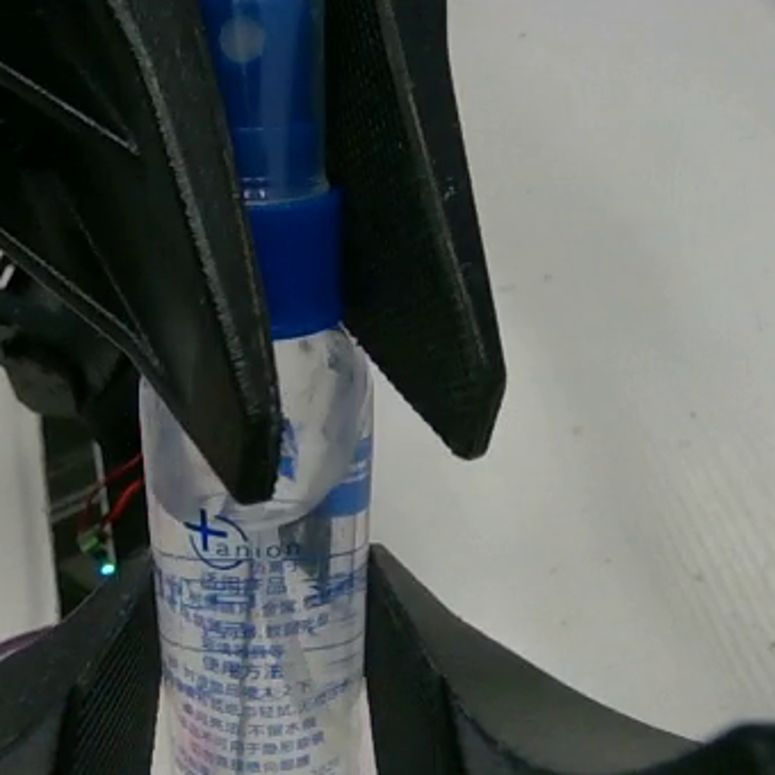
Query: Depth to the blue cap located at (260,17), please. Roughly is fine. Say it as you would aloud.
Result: ninety-six millimetres
